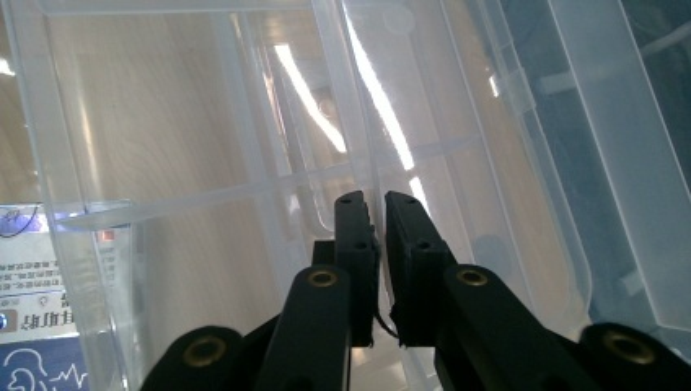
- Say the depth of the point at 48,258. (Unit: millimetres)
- 186 mm
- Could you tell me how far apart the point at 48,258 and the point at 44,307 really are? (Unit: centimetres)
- 2.5 cm
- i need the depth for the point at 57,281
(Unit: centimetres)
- 18.6 cm
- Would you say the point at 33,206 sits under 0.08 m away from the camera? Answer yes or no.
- no
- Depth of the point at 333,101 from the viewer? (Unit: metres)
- 0.276 m
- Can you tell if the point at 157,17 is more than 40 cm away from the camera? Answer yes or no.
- no
